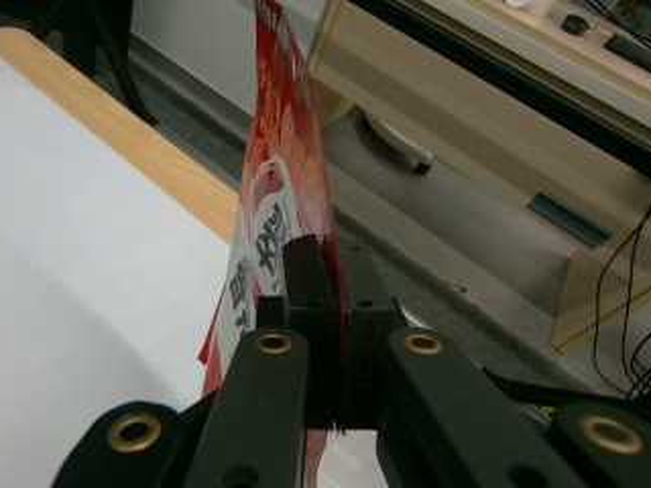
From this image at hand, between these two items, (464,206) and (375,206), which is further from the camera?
(464,206)

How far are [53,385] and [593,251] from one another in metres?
1.38

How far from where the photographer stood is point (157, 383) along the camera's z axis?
1.084 feet

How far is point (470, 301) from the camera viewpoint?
58.97 inches

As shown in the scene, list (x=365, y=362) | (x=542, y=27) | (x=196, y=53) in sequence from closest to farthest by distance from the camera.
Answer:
(x=365, y=362) < (x=542, y=27) < (x=196, y=53)

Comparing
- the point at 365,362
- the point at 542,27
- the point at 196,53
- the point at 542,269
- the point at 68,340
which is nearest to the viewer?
the point at 365,362

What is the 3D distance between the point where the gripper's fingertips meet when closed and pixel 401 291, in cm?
132.6

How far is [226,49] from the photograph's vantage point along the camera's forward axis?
154.7 centimetres

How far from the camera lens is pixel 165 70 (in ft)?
5.61

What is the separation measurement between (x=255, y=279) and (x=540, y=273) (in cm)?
178.8

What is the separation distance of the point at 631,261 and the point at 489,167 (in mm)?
438

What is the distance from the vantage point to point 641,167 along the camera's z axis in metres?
0.84

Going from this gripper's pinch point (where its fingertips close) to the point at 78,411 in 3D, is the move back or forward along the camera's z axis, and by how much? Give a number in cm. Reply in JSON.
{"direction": "forward", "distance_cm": 18.2}

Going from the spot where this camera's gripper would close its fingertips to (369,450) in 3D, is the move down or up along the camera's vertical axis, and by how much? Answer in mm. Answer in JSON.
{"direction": "down", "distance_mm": 135}

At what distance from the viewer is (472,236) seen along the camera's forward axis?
1748 millimetres

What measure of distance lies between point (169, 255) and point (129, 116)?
0.26 metres

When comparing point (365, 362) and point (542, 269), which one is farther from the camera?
point (542, 269)

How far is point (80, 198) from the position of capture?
1.376ft

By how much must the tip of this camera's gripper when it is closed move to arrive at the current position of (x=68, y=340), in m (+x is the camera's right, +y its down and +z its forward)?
(-0.197, 0.069, 0.211)

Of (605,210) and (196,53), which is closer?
(605,210)

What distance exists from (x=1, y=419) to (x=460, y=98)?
1.28 meters

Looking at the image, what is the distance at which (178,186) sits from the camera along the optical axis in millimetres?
510

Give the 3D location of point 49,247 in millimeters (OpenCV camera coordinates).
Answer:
(-246, 3, 371)

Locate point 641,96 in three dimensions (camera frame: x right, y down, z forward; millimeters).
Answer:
(727, -342, 1092)

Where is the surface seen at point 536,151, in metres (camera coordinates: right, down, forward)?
(0.564, -0.250, 1.249)

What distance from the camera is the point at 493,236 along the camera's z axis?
180.0 centimetres

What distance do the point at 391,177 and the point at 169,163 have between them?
1.38 metres
